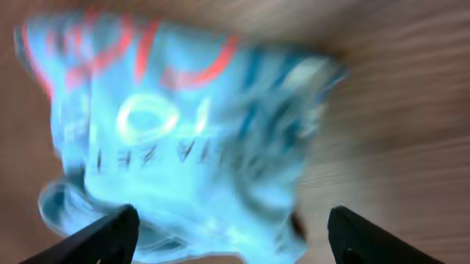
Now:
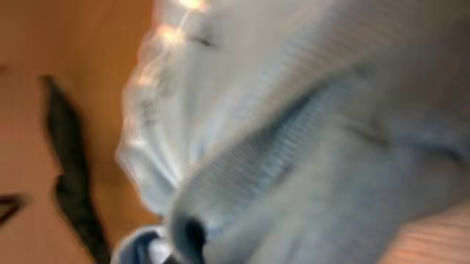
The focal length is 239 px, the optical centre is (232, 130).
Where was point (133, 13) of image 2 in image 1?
out of view
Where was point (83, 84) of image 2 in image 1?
out of view
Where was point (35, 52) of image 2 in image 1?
out of view
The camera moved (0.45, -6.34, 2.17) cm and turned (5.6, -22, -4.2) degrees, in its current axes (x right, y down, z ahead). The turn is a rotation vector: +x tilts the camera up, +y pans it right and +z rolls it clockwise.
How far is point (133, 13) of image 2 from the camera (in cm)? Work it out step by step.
Same point in image 1: out of view, so can't triangulate
Depth ≈ 21.4 cm
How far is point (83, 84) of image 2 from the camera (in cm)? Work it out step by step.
Same point in image 1: out of view, so can't triangulate
Depth ≈ 33.1 cm
